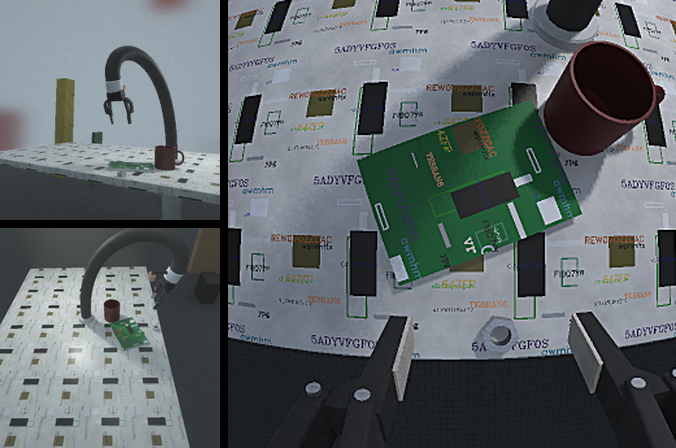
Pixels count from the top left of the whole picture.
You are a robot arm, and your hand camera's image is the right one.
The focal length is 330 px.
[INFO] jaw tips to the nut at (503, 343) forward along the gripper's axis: 15 centimetres
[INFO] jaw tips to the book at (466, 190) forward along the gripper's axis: 20 centimetres
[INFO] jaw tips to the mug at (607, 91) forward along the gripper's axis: 24 centimetres
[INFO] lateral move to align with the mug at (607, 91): Right by 15 centimetres
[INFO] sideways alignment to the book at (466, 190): Left by 1 centimetre
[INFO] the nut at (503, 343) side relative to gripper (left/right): Right
